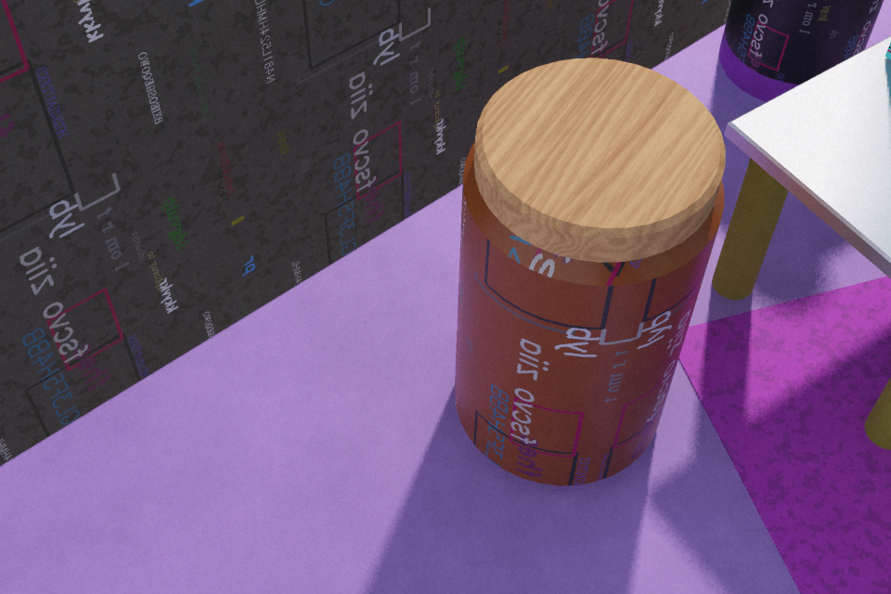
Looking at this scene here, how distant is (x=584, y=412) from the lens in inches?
15.95

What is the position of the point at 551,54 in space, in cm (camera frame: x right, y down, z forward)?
(8.0, -18.3, 88.8)

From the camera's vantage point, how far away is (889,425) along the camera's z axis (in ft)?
1.487

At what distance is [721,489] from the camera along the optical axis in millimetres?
453

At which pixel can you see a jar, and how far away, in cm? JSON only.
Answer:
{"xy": [581, 264], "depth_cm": 34.8}

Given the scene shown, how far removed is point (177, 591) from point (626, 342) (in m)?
0.186

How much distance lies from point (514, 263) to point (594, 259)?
0.025m

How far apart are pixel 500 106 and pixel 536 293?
2.34 inches

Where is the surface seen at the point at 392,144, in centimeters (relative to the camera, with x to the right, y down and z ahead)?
(-3.7, -10.7, 82.6)

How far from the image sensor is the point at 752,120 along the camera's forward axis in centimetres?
43.3

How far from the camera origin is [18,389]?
73.0 centimetres

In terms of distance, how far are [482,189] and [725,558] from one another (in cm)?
17.7

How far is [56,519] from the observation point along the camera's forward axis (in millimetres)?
442

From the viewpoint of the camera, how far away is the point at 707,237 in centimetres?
35.9

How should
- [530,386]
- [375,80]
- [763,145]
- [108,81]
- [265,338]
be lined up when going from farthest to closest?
[375,80] → [108,81] → [265,338] → [763,145] → [530,386]

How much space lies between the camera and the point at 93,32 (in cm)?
59.4

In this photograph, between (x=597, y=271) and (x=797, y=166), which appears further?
(x=797, y=166)

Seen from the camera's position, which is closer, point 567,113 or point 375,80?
point 567,113
